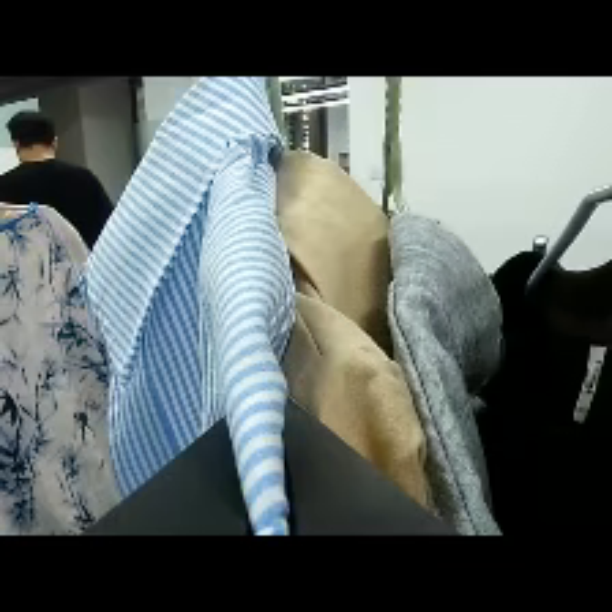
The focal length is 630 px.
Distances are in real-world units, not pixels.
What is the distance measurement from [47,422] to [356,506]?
0.803m

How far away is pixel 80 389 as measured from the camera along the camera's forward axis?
91.7 cm

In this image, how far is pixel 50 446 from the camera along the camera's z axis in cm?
83.6

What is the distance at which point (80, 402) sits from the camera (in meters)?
0.911

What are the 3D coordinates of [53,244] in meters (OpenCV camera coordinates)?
(-0.312, -0.140, 0.920)

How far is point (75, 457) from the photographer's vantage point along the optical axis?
34.38 inches

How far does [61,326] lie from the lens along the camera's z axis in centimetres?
90.5

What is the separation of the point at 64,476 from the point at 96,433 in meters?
0.097

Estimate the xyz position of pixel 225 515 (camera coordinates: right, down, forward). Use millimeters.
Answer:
(-7, 30, 106)

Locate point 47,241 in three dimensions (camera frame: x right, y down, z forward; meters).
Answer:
(-0.317, -0.143, 0.912)

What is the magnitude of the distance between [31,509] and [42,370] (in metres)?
0.185

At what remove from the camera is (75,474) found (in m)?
0.866

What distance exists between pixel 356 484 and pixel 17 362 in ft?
2.558

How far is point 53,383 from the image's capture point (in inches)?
34.11

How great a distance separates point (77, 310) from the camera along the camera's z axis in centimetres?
94.2

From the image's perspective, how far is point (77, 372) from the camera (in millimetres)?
917
